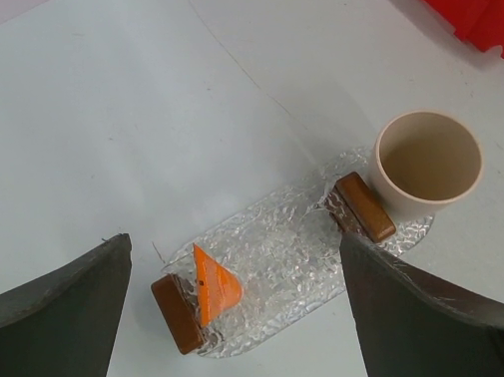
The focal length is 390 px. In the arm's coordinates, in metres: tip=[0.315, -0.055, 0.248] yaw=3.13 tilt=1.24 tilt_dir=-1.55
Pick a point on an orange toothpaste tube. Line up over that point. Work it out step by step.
Orange toothpaste tube: pixel (215, 286)
Going straight down, the gripper lands at: (264, 293)
Offset right in the picture ≈ -0.023 m
Offset up in the picture ≈ -0.008 m
Picture right, in the arm's axes = (cos(yaw), sin(yaw)) = (cos(3.13), sin(3.13)) = (-1.000, 0.012)
Picture up, in the arm's axes = (-sin(yaw), cos(yaw)) = (-0.012, -1.000)
Move = offset right * picture right + offset up * picture up = -0.023 * (-1.000, 0.012) + (-0.008) * (-0.012, -1.000) = (0.023, 0.008) m
Target = tip + move = (0.315, -0.055) + (0.023, 0.008) = (0.338, -0.047) m
Length of the move = sqrt(0.023^2 + 0.008^2) = 0.024 m
Lined up before the move (within 0.02 m)? 0.024 >= 0.02, so no
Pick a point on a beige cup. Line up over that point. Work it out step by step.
Beige cup: pixel (427, 162)
Going straight down, the gripper lands at: (264, 293)
Offset right in the picture ≈ 0.150 m
Offset up in the picture ≈ 0.106 m
Picture right, in the arm's axes = (cos(yaw), sin(yaw)) = (cos(3.13), sin(3.13)) = (-1.000, 0.012)
Picture up, in the arm's axes = (-sin(yaw), cos(yaw)) = (-0.012, -1.000)
Move = offset right * picture right + offset up * picture up = 0.150 * (-1.000, 0.012) + 0.106 * (-0.012, -1.000) = (-0.151, -0.104) m
Target = tip + move = (0.315, -0.055) + (-0.151, -0.104) = (0.164, -0.159) m
Length of the move = sqrt((-0.151)^2 + (-0.104)^2) = 0.183 m
Lined up before the move (within 0.02 m)? 0.183 >= 0.02, so no
